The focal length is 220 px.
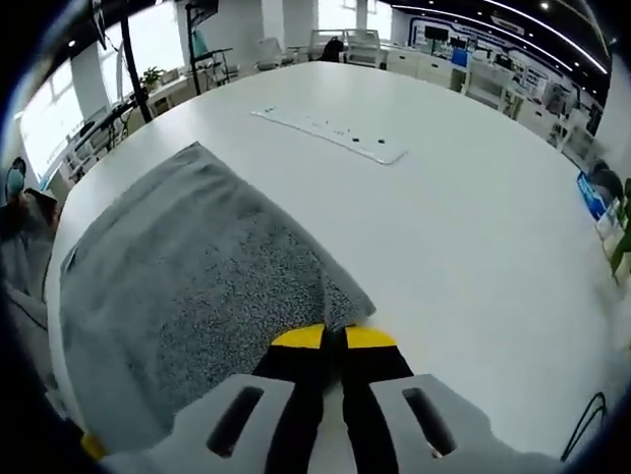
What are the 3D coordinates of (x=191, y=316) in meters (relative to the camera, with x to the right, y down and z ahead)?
(-0.085, 0.055, 0.122)

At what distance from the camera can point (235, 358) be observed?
10.8 centimetres

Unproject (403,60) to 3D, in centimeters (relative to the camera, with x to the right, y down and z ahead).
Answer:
(103.5, -213.2, 177.5)

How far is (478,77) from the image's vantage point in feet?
4.167

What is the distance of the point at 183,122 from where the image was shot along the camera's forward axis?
409 millimetres

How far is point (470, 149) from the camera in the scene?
252 mm

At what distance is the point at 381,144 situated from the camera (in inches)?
10.08

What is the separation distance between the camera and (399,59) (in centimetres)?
180.3

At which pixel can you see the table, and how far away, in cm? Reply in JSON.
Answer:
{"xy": [479, 216], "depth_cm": 17.2}

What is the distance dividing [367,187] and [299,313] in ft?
0.461

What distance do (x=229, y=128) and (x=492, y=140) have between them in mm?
501

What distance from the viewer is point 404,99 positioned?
1.263ft

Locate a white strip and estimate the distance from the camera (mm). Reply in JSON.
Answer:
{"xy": [332, 135], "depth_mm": 277}

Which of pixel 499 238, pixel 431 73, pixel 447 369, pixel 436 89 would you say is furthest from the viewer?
pixel 431 73

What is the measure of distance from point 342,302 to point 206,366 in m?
0.098

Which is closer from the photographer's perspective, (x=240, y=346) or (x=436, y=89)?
(x=240, y=346)

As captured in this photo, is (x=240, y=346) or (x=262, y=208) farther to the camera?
(x=262, y=208)

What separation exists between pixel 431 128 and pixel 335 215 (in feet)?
0.849

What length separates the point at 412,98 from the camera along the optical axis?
1.291 feet
